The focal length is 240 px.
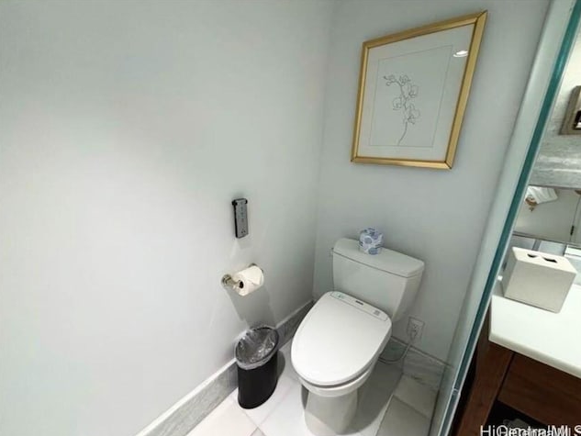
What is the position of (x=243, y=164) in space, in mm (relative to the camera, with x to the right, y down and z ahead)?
(-201, -228, 1023)

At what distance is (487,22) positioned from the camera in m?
0.89

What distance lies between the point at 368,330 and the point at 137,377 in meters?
0.94

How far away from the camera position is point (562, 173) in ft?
2.81

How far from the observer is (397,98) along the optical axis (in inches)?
44.0

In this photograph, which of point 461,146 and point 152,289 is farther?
point 461,146

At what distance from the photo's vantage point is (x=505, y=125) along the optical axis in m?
0.92

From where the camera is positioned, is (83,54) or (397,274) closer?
(83,54)

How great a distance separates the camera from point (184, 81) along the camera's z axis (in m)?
0.77

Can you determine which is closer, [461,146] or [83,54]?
[83,54]

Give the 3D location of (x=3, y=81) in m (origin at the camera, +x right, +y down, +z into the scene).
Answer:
(-0.61, -0.29, 0.50)

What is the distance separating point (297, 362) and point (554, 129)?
1253 millimetres

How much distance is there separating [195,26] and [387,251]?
48.2 inches

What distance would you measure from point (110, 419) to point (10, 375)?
39cm

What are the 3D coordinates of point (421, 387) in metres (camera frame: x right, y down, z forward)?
(0.73, 0.95, 1.33)

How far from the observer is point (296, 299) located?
5.26 ft

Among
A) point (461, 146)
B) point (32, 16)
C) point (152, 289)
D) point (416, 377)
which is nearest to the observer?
point (32, 16)

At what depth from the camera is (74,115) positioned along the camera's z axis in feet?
1.97

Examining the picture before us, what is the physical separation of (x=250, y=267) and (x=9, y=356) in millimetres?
764

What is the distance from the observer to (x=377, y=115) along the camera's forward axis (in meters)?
1.19

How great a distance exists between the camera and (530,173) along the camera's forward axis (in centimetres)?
40

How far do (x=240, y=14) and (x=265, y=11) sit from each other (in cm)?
14

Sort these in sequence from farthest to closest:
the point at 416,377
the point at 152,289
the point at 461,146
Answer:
the point at 416,377
the point at 461,146
the point at 152,289
